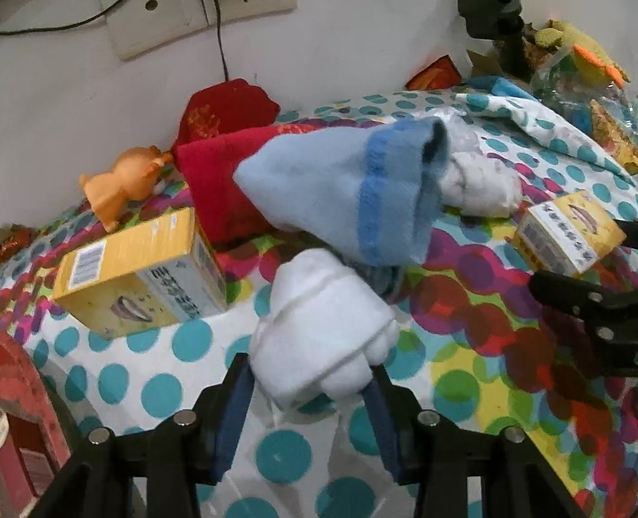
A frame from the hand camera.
Q1. Estimate the camera's range to the spot at pixel 159,365.
1: 0.070 m 2: 0.135 m
A1. 2

Q2. Estimate the camera's range to the spot at pixel 128,59.
1: 0.263 m 2: 0.186 m 3: 0.131 m
A2. 2

Q3. Estimate the camera's range to the spot at pixel 429,95.
1: 0.317 m 2: 0.574 m 3: 0.097 m 4: 0.175 m
A3. 1

Q4. Estimate the camera's range to the spot at pixel 356,462.
1: 0.102 m 2: 0.068 m 3: 0.154 m 4: 0.231 m
A4. 1

